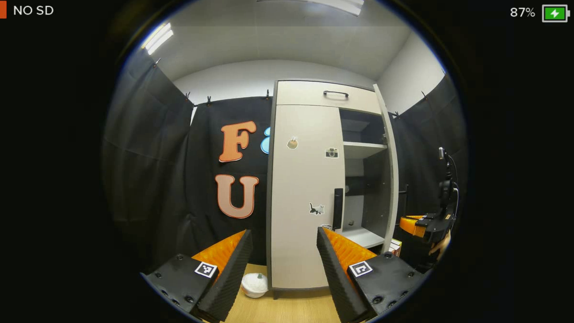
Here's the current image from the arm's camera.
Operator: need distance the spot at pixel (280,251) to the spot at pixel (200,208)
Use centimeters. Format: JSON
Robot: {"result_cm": 82.8}
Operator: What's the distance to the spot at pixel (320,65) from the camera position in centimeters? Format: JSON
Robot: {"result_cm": 176.4}
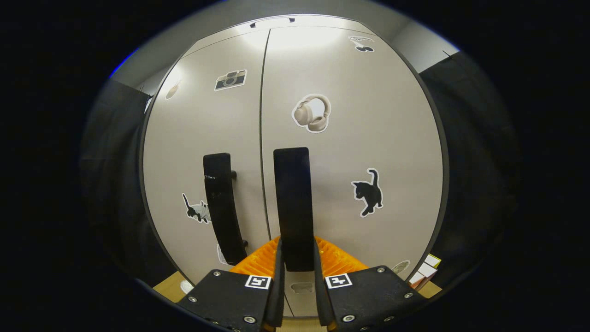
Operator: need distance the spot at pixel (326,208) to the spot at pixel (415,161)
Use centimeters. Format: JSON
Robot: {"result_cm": 13.5}
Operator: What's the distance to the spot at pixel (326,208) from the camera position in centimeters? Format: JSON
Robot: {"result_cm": 15.4}
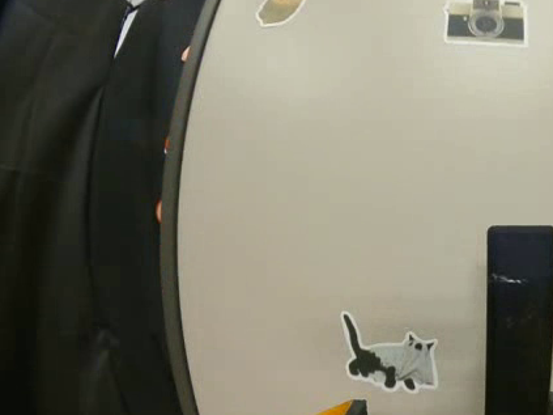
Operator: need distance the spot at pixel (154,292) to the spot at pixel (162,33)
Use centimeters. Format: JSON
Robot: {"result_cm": 70.9}
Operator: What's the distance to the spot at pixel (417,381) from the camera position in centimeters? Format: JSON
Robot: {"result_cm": 18.5}
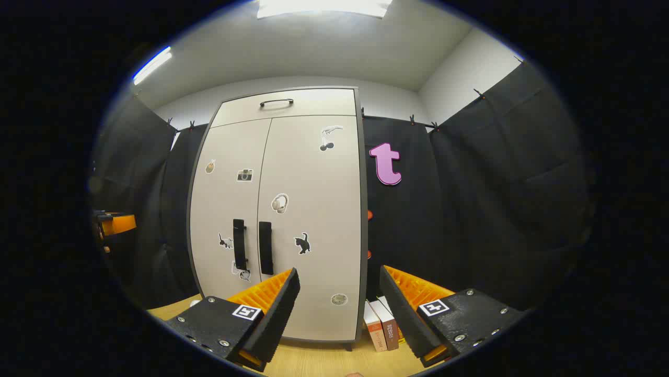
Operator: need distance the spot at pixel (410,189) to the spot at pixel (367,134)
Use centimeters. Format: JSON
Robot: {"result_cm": 44.5}
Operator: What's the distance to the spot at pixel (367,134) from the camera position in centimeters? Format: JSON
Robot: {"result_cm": 94.0}
